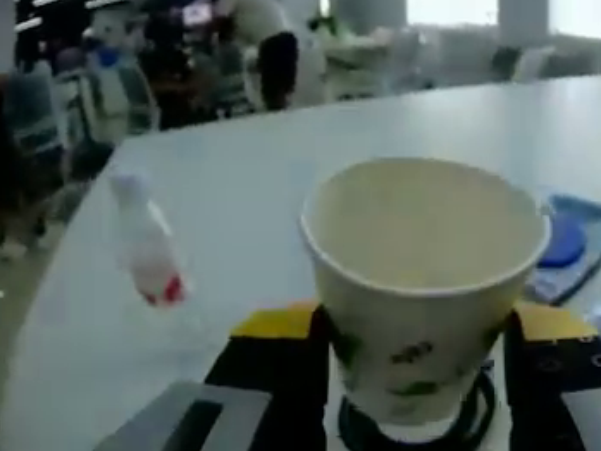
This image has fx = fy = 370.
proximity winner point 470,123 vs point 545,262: point 545,262
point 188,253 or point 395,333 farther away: point 188,253
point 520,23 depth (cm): 231.6
